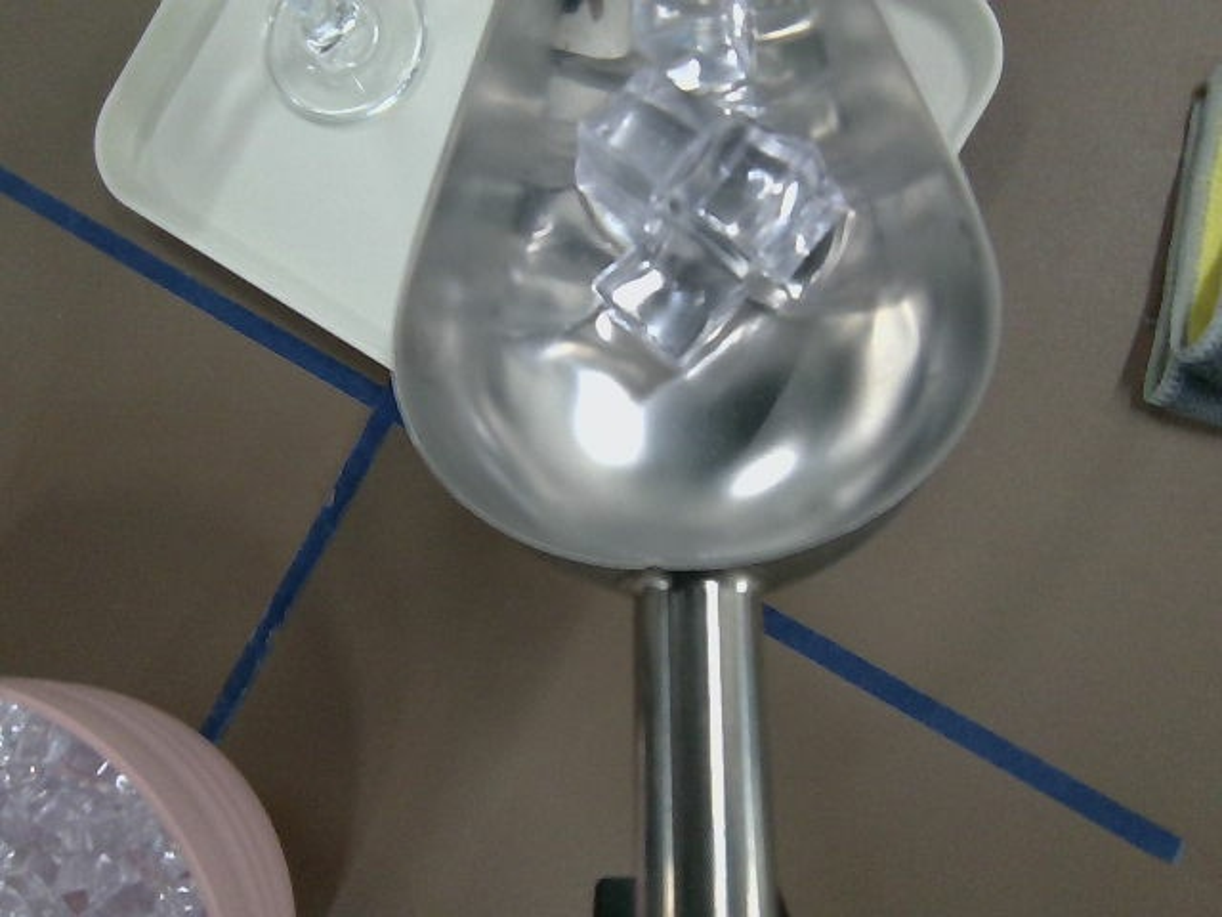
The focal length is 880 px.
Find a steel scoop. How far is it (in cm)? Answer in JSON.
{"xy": [707, 482], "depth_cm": 13.2}
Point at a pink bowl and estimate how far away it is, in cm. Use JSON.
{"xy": [205, 807], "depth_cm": 26.7}
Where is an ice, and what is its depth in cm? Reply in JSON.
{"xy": [86, 851], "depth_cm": 28.4}
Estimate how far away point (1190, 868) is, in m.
0.294
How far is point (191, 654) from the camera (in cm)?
35.6
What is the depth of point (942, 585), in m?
0.311
